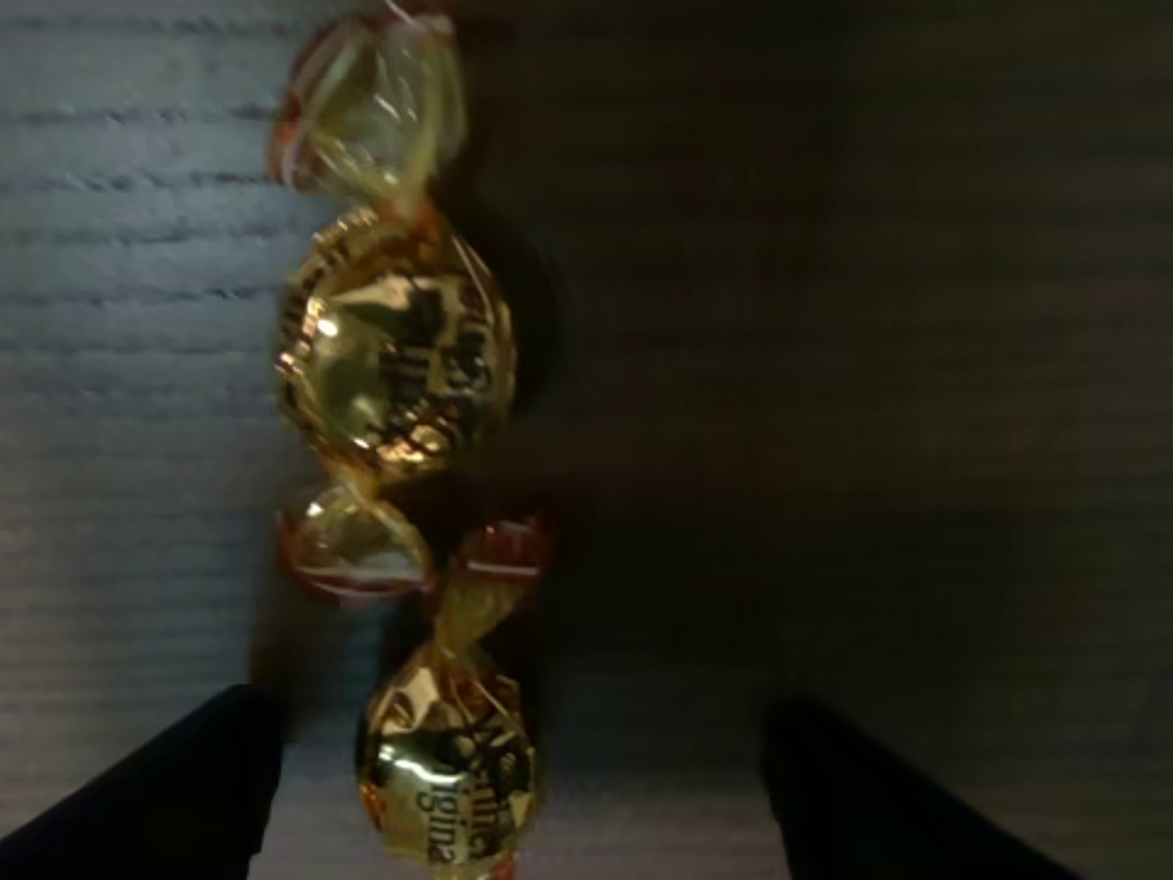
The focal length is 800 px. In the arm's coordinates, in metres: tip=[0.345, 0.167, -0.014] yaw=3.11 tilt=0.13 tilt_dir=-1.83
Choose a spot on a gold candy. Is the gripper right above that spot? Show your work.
Gold candy: pixel (455, 771)
Where the gripper would land: (533, 693)
Offset right in the picture: about -0.008 m
Offset up in the picture: about 0.002 m
Picture right, in the arm's axes = (cos(yaw), sin(yaw)) = (cos(3.11), sin(3.11)) = (-1.000, 0.032)
Picture up, in the arm's axes = (-sin(yaw), cos(yaw)) = (-0.032, -1.000)
Move = offset right * picture right + offset up * picture up = -0.008 * (-1.000, 0.032) + 0.002 * (-0.032, -1.000) = (0.008, -0.002) m
New position = tip + move = (0.345, 0.167) + (0.008, -0.002) = (0.353, 0.165) m
Distance to move = sqrt(0.008^2 + (-0.002)^2) = 0.008 m
Lined up (within 0.02 m)? 0.008 < 0.02, so yes
